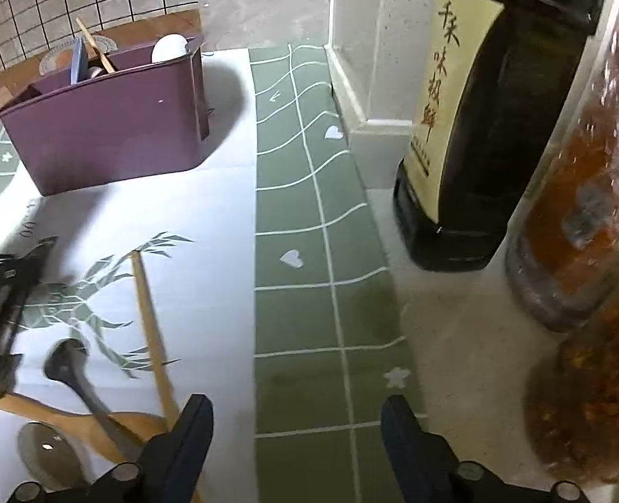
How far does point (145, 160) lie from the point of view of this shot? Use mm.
about 281 mm
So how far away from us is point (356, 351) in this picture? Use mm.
about 188 mm
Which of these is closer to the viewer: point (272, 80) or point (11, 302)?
point (11, 302)
